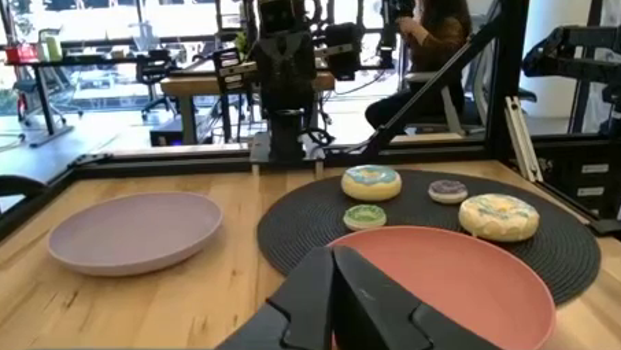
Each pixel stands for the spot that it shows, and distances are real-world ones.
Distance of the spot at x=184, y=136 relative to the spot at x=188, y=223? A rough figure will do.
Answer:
1.72 metres
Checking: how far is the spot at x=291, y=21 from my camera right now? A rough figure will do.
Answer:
0.58 metres
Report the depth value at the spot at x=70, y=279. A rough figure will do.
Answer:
0.45 metres
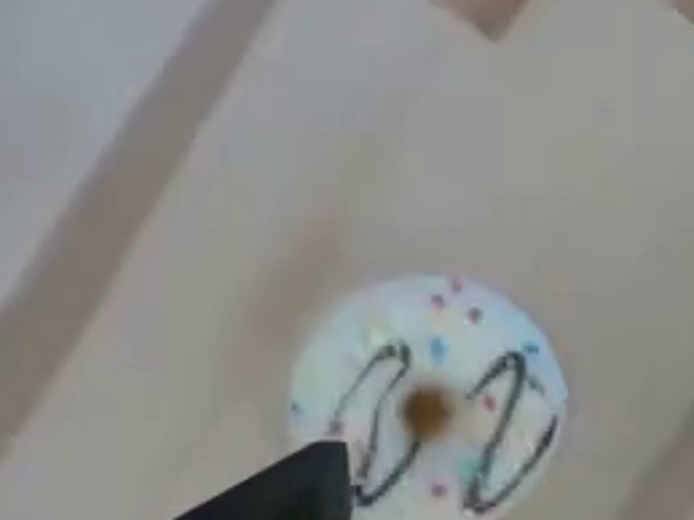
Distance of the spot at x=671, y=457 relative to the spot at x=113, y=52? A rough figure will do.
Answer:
0.13 metres
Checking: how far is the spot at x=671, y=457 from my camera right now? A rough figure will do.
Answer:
0.17 metres
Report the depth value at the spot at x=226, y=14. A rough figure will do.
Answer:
0.16 metres
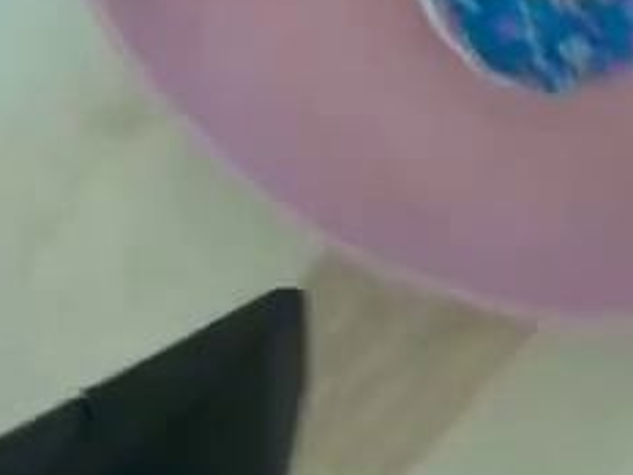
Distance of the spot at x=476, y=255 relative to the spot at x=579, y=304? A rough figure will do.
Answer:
0.02 metres
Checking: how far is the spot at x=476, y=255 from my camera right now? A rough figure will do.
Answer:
0.16 metres
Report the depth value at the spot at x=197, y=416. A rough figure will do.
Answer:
0.08 metres
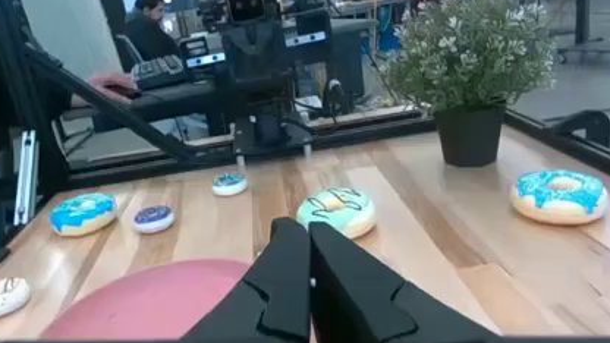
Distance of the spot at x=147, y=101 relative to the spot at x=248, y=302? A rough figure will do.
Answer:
1.07 metres
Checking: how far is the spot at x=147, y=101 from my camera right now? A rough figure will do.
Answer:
1.06 metres
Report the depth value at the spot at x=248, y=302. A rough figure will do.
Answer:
0.07 metres
